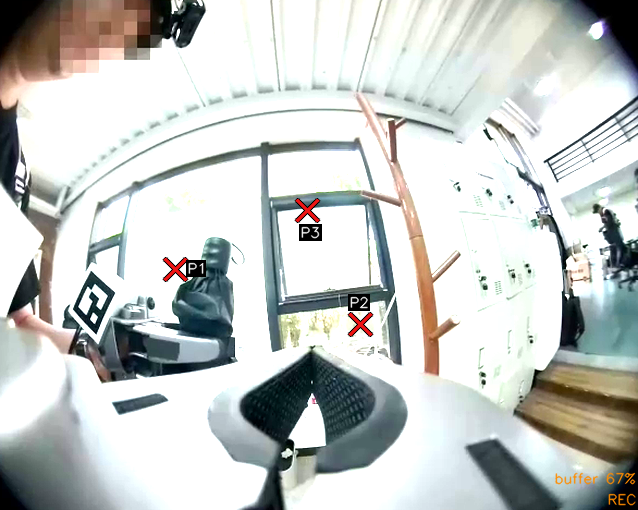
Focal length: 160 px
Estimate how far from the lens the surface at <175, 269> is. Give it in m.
1.15
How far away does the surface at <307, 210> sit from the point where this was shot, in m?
1.37
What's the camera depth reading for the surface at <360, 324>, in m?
1.25
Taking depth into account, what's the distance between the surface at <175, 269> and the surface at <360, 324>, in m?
1.66
